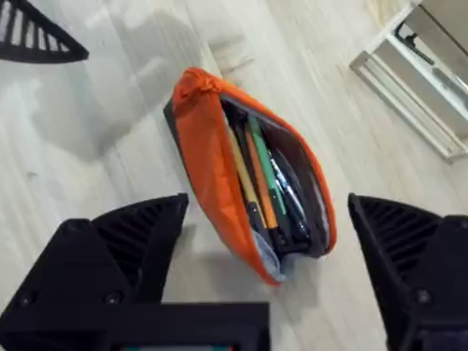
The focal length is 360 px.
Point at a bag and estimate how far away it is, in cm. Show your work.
Pixel: (253, 167)
Edge pixels: (187, 69), (303, 253)
Size in the image = √((303 − 187)² + (253 − 69)²) = 218 px
Physical size ≈ 22.0 cm
Depth = focal length × physical size / size in the image = 360 × 22.0 / 218 = 36.3 cm
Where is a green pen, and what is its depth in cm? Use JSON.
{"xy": [254, 128], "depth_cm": 37.5}
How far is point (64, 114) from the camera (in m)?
0.37
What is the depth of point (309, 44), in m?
0.45
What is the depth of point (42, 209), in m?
0.35
